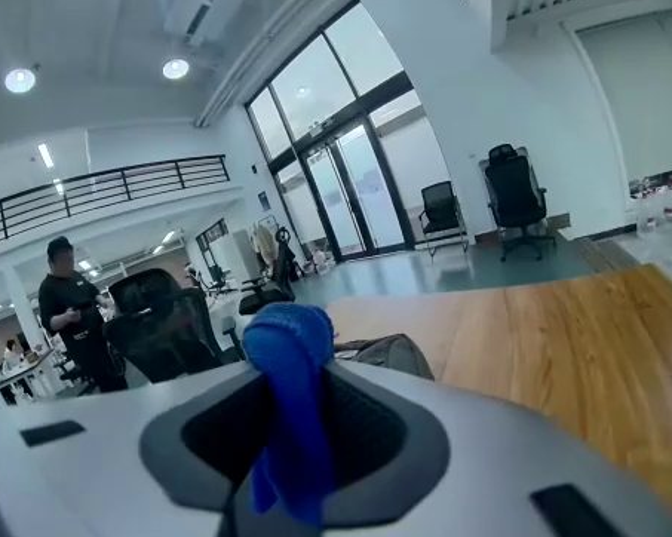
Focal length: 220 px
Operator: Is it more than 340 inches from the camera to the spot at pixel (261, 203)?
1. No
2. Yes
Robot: 1
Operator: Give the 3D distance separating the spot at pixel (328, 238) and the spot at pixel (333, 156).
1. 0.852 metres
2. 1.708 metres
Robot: 2
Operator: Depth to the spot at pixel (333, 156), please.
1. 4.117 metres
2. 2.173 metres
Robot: 1
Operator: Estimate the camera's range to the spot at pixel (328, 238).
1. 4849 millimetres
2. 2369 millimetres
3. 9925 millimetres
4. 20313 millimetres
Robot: 1
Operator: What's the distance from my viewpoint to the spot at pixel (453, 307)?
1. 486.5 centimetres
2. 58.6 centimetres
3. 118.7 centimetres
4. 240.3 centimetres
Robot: 2
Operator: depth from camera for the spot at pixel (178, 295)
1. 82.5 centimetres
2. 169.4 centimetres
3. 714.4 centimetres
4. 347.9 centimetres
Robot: 1
